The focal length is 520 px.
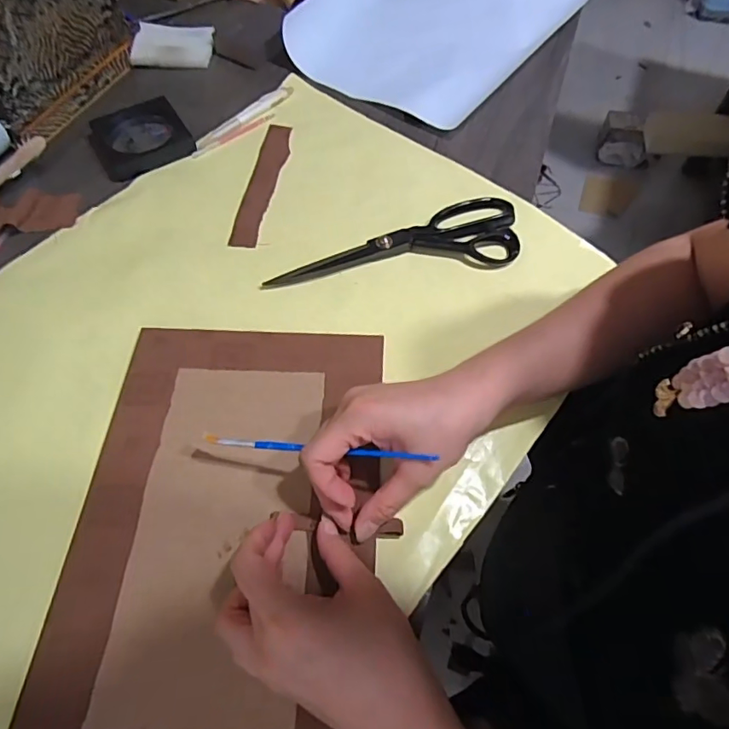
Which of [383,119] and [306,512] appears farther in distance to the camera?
[383,119]

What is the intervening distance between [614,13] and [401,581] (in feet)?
7.362

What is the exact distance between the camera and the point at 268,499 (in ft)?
1.235

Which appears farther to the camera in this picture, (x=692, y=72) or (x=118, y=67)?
(x=692, y=72)

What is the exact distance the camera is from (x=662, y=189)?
56.75 inches

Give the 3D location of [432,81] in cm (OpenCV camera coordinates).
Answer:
(8.2, -34.1, 60.1)

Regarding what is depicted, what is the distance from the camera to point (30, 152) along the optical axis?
51.0 cm

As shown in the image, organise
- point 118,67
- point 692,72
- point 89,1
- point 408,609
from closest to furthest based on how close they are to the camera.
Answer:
point 408,609 < point 89,1 < point 118,67 < point 692,72

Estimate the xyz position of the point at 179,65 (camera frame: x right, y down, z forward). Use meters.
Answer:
(-0.233, -0.377, 0.630)

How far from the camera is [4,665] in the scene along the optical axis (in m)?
0.329

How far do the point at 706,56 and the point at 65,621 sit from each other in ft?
7.635

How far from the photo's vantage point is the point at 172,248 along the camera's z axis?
0.492 metres

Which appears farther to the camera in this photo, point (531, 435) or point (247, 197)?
point (247, 197)

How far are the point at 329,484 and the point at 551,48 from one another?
604 millimetres

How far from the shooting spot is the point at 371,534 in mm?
358

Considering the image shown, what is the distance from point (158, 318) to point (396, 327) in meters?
0.206

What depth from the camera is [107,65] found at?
1.979 ft

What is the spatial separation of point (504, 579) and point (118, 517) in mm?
281

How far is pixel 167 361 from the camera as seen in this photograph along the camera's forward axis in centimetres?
43.0

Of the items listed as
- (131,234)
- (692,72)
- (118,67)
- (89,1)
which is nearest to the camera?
(131,234)

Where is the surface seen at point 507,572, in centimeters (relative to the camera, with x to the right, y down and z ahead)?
(10.8, 15.6, 40.3)

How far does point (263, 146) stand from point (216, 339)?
255 mm

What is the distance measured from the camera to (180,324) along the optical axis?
44.7 cm
